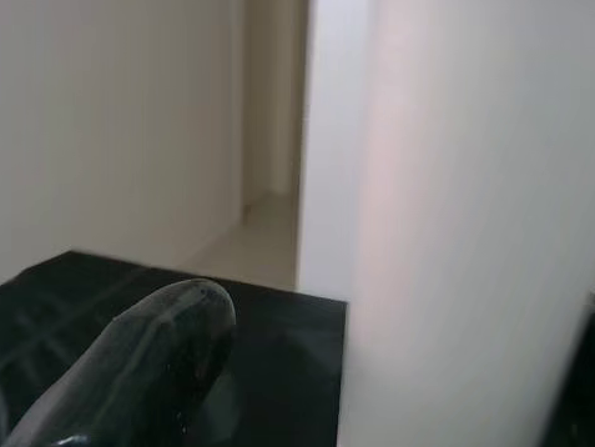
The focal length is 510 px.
### Give me the depth of point 469,445. Give it in cm. Leave out the unit.
7.1

### Tell me the distance from the viewpoint to point 477,235. Give it in cm. Leave out the unit.
6.1

### quick q: point 146,309 under 4 cm from the cam? (Y/N)
N

### Range to point 386,182 (cm)? Leave out the unit.
6.4

### Tell me the distance from the viewpoint to point 583,247. Give it in cm. Leave out the unit.
6.2

### Distance of point 354,438 from the lens (cm)? Leave out the unit.
8.0

### Camera-to-point 593,251 range (cm)? Leave out the unit.
6.4

### Point 146,309 to point 593,251, how far (cm)? Leave out the unit.
6.4

